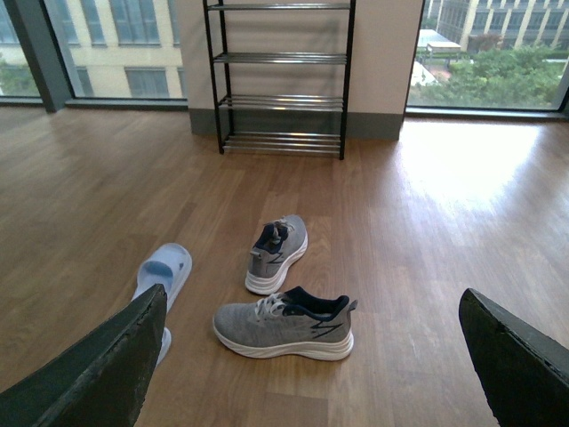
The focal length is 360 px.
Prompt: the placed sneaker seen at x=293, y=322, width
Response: 11.0 centimeters

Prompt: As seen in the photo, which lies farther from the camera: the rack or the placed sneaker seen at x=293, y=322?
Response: the rack

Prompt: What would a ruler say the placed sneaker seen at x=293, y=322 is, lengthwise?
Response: 25.6 centimeters

